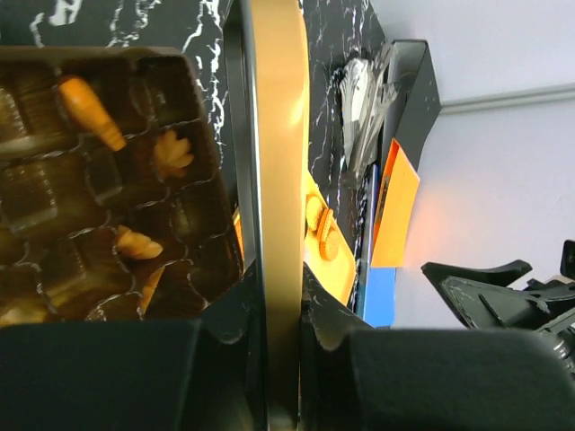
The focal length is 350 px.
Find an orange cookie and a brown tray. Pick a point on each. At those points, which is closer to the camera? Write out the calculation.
Orange cookie: pixel (328, 247), depth ≈ 51.5 cm
Brown tray: pixel (68, 189), depth ≈ 19.8 cm
Compare the depths: 19.8 < 51.5
Answer: brown tray
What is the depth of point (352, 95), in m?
0.558
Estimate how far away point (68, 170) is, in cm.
19.7
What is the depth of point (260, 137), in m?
0.067
